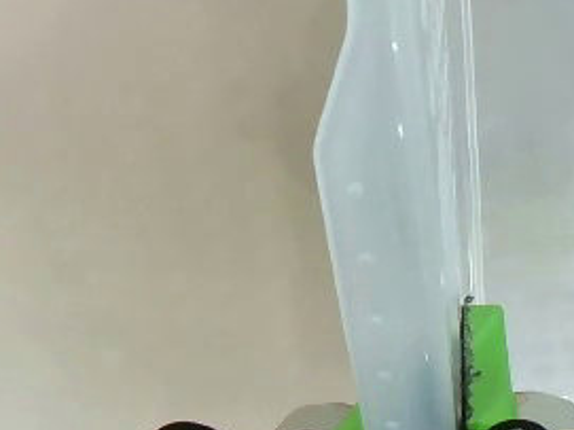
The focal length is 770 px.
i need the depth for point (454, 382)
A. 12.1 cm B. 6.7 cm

A. 12.1 cm

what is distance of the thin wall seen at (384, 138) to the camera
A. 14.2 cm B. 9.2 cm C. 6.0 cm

B. 9.2 cm

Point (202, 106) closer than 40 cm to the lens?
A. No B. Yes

B. Yes

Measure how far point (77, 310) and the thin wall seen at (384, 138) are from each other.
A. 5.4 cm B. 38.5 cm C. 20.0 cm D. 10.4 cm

C. 20.0 cm

